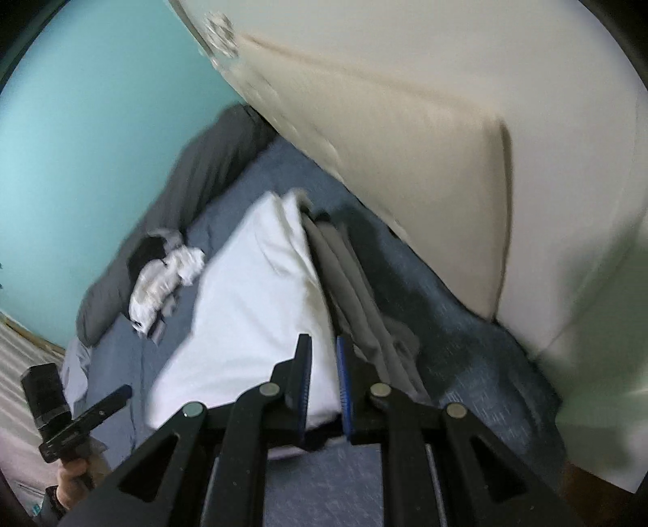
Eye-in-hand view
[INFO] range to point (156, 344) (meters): 0.639
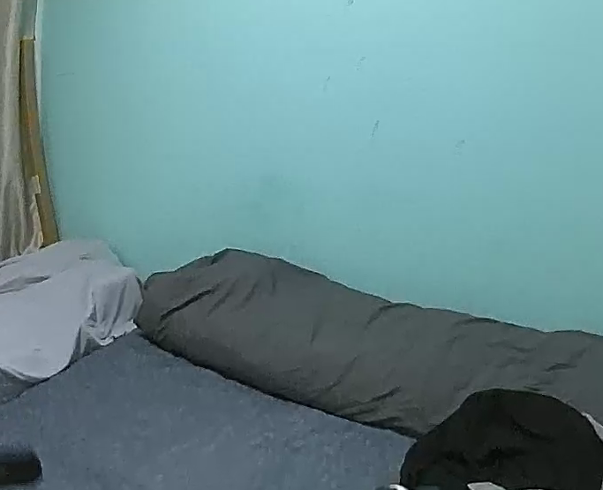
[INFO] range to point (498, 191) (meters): 1.190
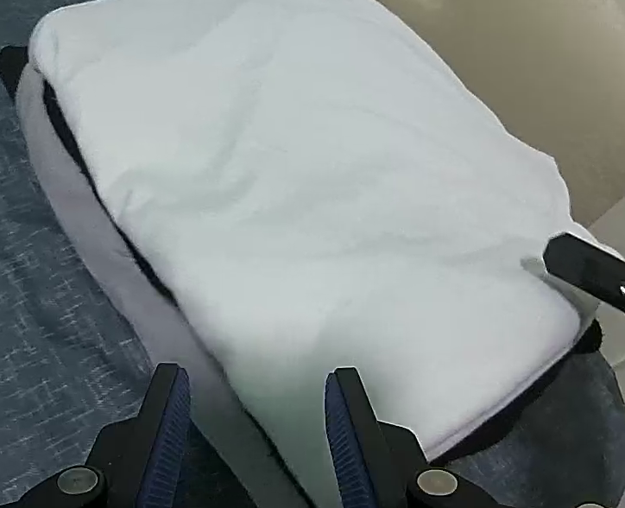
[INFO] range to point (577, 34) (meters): 0.394
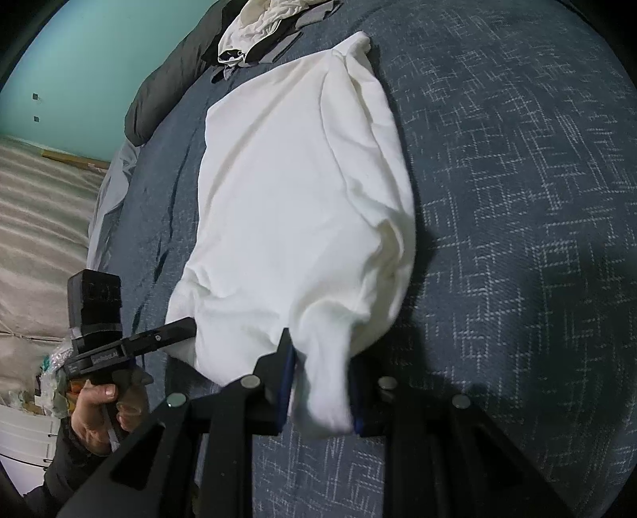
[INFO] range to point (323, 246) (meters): 0.118
